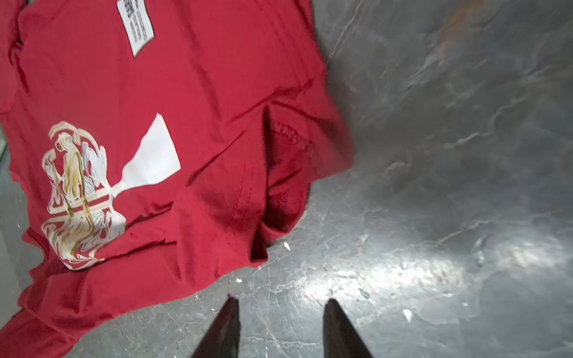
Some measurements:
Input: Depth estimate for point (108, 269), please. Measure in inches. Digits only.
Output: 10.8
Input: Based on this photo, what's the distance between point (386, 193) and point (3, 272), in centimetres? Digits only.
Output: 88.5
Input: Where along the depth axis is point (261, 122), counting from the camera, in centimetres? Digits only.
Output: 14.6
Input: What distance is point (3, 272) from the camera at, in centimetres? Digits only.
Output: 58.0
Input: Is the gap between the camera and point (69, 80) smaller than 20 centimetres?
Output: no
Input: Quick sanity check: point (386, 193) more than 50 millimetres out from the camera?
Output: yes
